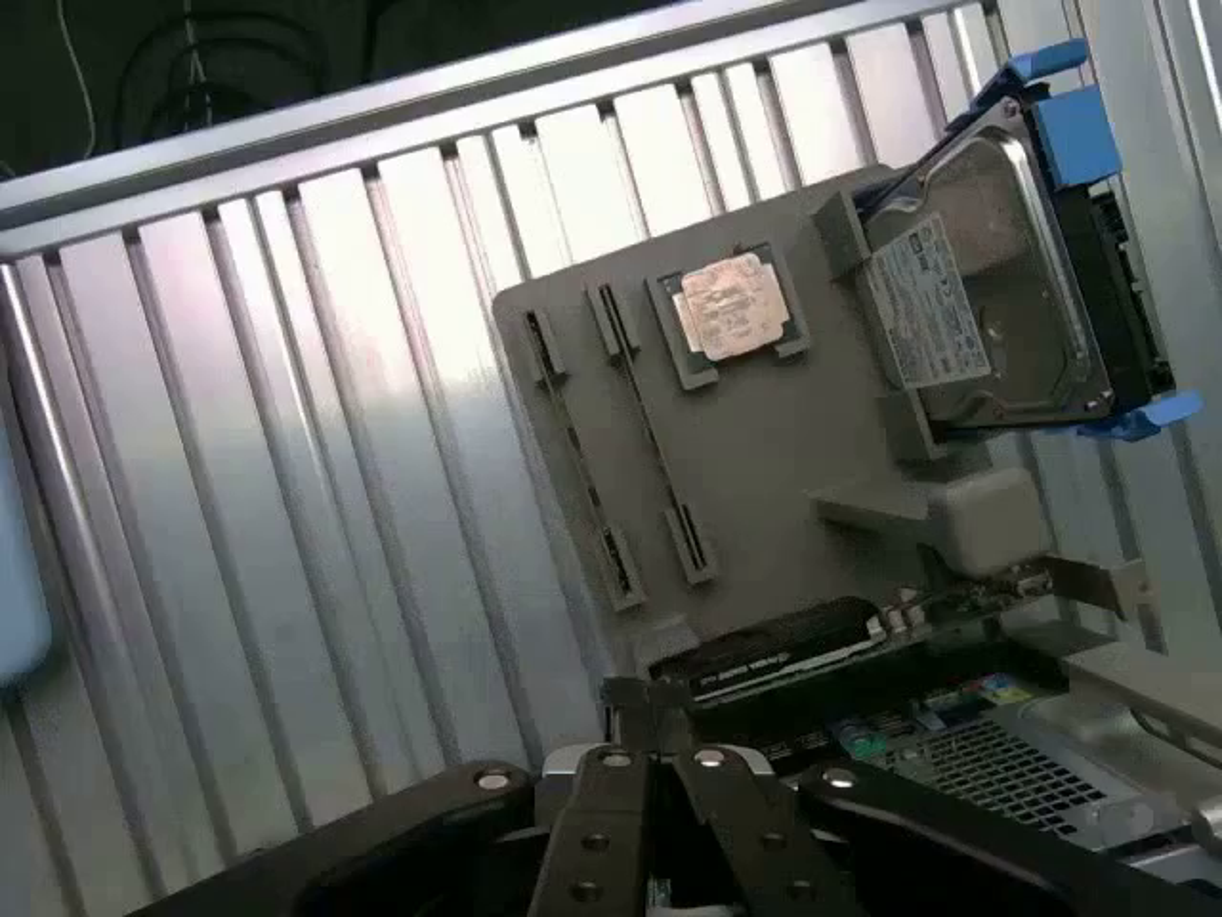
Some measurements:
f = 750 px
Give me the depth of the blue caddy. I'd estimate 26.0cm.
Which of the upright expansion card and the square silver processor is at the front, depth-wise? That's the upright expansion card.
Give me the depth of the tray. That's 35.9cm.
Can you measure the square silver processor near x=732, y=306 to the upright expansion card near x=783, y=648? 15.5cm
